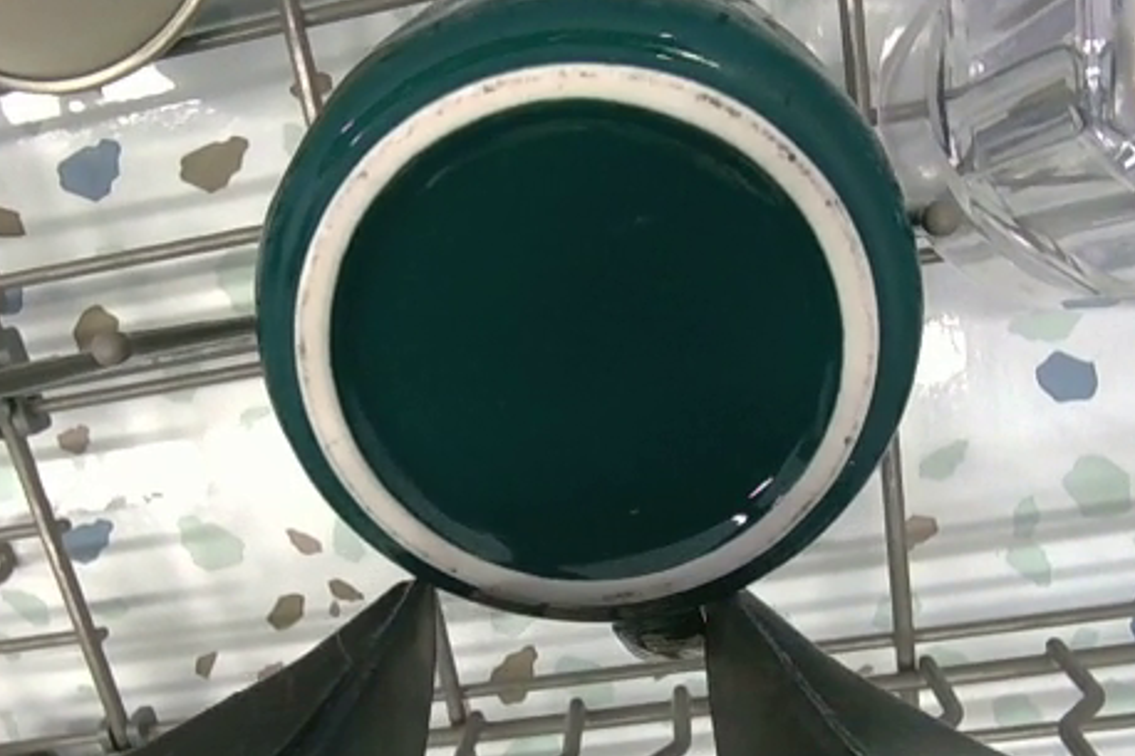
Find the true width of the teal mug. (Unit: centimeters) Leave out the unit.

7.7

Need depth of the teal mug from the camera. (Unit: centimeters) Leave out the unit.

11.2

